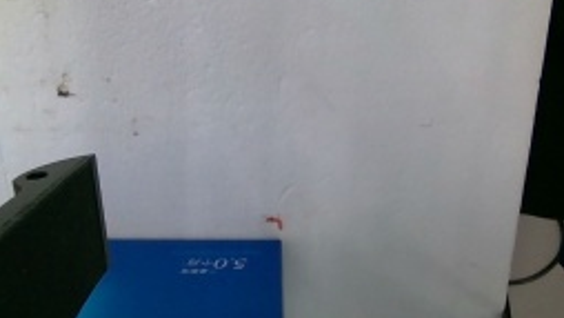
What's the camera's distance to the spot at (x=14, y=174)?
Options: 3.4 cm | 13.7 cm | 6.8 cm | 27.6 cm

27.6 cm

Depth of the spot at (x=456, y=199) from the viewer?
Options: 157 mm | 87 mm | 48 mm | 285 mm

285 mm

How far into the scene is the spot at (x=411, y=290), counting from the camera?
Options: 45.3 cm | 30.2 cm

30.2 cm

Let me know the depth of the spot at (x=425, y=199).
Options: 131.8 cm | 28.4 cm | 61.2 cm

28.4 cm

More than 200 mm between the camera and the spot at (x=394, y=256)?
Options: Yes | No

Yes

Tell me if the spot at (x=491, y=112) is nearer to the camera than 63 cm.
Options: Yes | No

Yes

